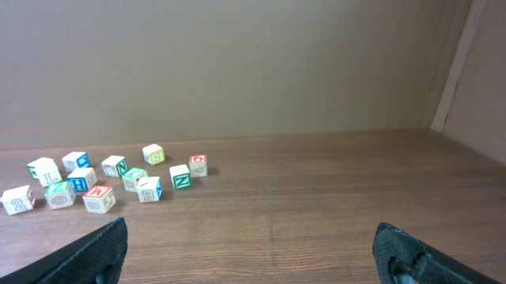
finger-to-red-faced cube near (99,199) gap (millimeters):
368
